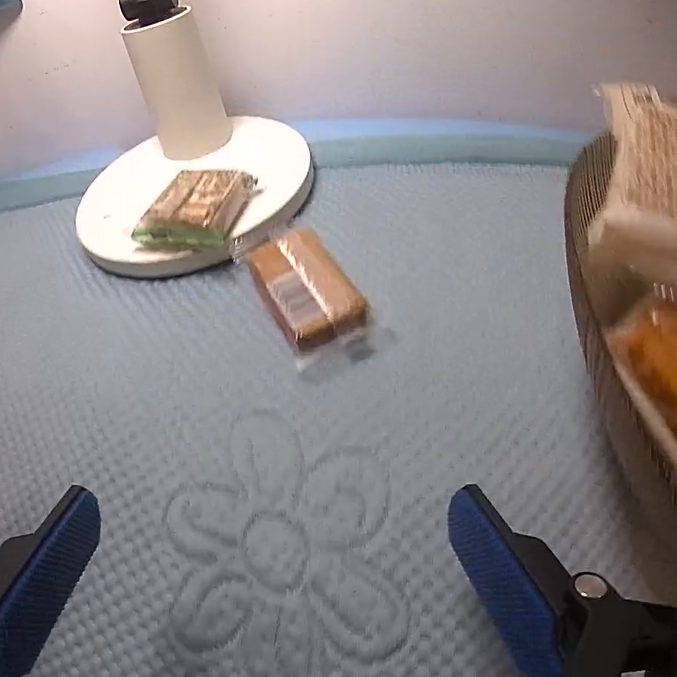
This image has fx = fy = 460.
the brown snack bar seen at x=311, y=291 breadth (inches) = 1.5
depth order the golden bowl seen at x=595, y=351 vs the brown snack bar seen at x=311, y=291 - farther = brown snack bar
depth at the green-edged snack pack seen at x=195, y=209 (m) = 0.224
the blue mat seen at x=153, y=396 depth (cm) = 20.7
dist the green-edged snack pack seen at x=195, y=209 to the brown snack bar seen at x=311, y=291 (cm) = 7.6
